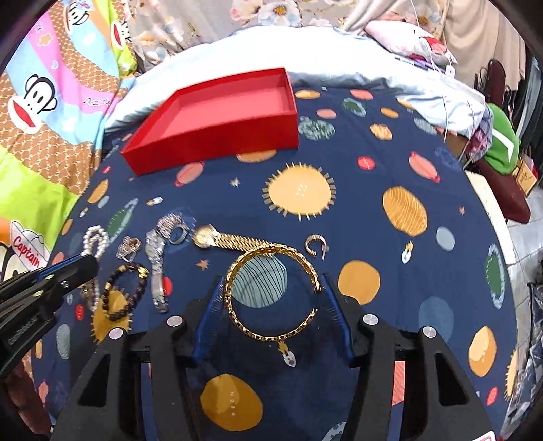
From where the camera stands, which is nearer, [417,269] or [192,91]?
[417,269]

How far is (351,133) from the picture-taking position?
25.4cm

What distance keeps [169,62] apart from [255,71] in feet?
2.493

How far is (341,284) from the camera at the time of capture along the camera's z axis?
0.151 metres

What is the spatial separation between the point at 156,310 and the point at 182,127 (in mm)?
315

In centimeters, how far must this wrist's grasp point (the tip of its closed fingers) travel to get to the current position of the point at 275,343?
4.6

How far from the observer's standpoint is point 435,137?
24.7cm

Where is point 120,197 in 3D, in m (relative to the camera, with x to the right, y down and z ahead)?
(-0.225, -0.046, 0.249)

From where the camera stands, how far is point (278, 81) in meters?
0.356

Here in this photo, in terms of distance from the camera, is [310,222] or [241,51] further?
[241,51]

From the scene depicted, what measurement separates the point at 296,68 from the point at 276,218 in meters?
0.383

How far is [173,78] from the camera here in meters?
0.468

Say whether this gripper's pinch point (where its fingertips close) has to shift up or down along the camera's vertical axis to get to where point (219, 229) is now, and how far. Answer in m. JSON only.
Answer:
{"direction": "up", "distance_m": 0.035}

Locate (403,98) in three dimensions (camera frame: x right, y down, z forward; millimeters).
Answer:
(306, -304, 354)

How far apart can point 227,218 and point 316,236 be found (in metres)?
0.085

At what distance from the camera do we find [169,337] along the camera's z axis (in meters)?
0.065

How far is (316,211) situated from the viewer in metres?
0.190

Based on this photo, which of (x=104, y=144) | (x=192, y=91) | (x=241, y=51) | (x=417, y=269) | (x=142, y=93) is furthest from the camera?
(x=241, y=51)

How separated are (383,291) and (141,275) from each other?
215mm

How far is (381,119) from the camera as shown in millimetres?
273

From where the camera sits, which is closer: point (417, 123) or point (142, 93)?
point (417, 123)

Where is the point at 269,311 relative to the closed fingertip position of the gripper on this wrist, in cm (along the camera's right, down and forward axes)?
(-0.3, 2.5, 1.9)

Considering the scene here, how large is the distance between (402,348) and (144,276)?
20.7 centimetres

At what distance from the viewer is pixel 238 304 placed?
154mm

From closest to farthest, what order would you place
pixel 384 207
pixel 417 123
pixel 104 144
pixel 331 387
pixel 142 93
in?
pixel 331 387
pixel 384 207
pixel 417 123
pixel 104 144
pixel 142 93

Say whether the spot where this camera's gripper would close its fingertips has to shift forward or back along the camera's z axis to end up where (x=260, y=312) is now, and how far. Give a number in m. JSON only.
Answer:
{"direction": "forward", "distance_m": 0.019}

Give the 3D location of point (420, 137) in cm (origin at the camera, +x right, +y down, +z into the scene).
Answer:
(23.1, -14.1, 24.5)
